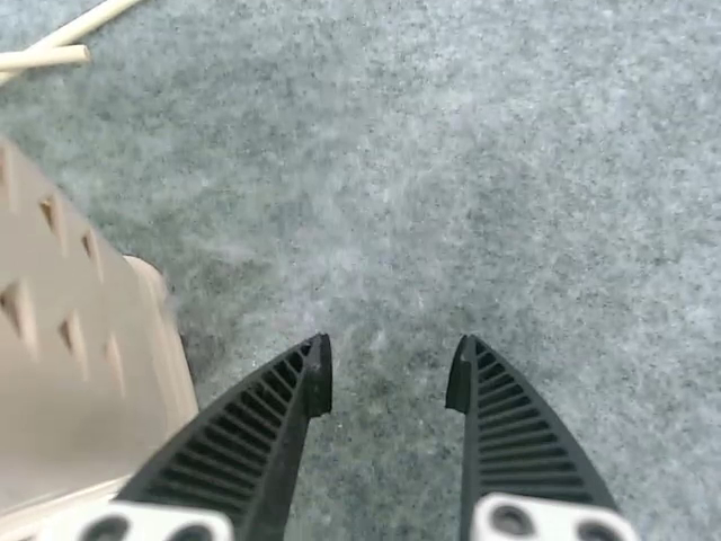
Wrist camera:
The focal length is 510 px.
Measured from the camera, the farther of pixel (631, 334) and pixel (509, 25) is pixel (509, 25).
For pixel (490, 159) versus pixel (543, 339), the deeper object is pixel (490, 159).
From the camera's viewpoint, the farther of pixel (186, 280) and pixel (124, 343) is pixel (186, 280).
Pixel (475, 362) lies at roughly 4.6 inches from the camera.
A straight line from pixel (475, 362) to pixel (490, 159) would be 3.6 inches long.
The distance of pixel (509, 25) from pixel (186, 280) is about 6.3 inches.
